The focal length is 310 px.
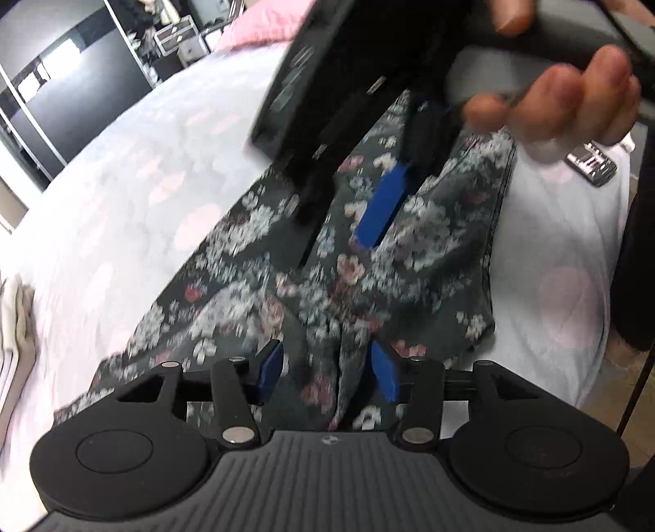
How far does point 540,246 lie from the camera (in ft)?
0.708

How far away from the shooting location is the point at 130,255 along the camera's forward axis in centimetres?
35.1

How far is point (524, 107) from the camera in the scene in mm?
86

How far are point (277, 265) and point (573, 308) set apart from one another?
9.62 inches

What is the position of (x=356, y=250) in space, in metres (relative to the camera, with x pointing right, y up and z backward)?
(0.021, 0.016, -0.235)

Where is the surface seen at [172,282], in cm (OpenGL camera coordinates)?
(-15.6, -1.1, -27.8)

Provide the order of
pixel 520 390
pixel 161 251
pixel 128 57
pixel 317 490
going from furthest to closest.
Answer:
1. pixel 128 57
2. pixel 161 251
3. pixel 520 390
4. pixel 317 490

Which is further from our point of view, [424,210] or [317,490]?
[424,210]

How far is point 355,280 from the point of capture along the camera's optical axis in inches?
8.68

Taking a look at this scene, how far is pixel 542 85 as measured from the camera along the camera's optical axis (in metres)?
0.074

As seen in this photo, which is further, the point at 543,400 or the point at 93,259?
the point at 93,259

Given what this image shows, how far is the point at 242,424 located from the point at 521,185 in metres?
0.311

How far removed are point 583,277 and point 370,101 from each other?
0.740ft

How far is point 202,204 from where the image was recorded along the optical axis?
363 mm

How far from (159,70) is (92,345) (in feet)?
8.205

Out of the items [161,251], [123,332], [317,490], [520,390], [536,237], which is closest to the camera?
[317,490]

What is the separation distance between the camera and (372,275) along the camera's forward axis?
218mm

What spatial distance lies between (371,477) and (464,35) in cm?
14.3

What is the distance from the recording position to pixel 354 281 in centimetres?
22.1

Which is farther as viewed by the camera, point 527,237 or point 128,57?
point 128,57

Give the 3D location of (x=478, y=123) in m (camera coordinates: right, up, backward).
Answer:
(0.063, 0.063, -0.108)

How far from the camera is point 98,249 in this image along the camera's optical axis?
39.5 centimetres

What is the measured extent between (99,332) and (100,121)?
7.392ft
